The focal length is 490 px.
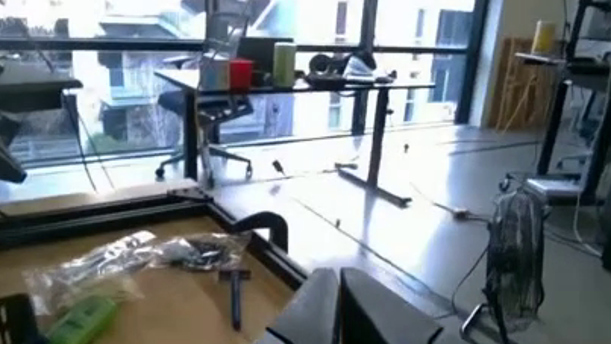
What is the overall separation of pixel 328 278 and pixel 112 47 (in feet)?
12.075

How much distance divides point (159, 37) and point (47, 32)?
0.730 metres

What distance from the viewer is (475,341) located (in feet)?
6.148

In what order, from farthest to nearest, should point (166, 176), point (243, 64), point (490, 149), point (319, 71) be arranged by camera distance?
point (490, 149)
point (166, 176)
point (319, 71)
point (243, 64)

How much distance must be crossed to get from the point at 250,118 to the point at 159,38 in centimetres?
93.6

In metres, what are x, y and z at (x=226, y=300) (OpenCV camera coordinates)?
(-0.091, 0.150, 0.559)

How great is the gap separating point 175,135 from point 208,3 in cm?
100.8

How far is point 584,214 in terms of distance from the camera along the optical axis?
326.8 centimetres

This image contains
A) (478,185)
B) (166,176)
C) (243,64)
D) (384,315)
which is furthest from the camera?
(478,185)

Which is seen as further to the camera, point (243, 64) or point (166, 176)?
point (166, 176)

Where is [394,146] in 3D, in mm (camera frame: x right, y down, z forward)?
(849, -238, 4682)

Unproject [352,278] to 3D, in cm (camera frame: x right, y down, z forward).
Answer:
(0.9, 2.1, 9.5)

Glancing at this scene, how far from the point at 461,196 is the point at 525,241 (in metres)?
1.661

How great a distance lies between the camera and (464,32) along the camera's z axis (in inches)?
203.87

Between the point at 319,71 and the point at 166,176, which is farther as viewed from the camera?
the point at 166,176

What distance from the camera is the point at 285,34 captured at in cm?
405.8

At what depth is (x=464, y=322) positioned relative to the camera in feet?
6.626

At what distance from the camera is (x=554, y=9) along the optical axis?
5.112 m

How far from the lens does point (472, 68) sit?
17.545 feet

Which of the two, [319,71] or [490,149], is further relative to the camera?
[490,149]

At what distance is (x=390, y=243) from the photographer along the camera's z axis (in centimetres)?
271.9

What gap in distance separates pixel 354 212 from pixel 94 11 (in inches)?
86.43

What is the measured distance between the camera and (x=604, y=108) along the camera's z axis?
3.087 meters
